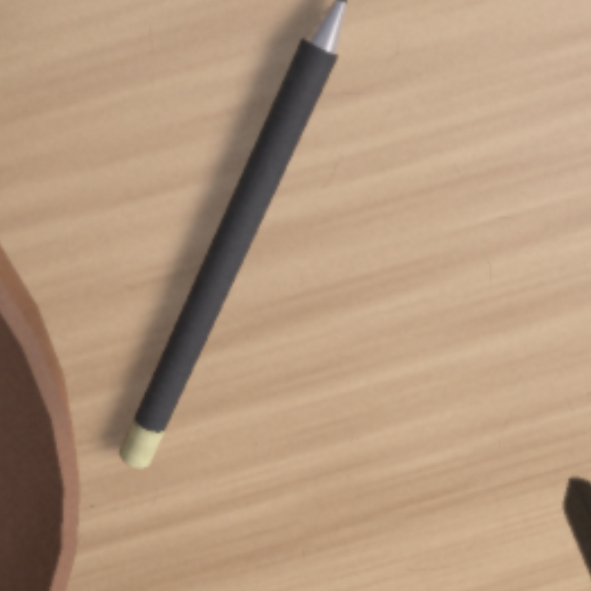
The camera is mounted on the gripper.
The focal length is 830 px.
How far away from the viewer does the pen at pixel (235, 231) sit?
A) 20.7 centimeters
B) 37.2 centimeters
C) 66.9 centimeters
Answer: A
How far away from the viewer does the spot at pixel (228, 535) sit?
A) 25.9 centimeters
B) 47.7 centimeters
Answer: A
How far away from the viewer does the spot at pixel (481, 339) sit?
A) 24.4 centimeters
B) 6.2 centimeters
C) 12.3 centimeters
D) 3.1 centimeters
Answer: A
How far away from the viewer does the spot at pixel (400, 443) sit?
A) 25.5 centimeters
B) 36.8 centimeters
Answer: A
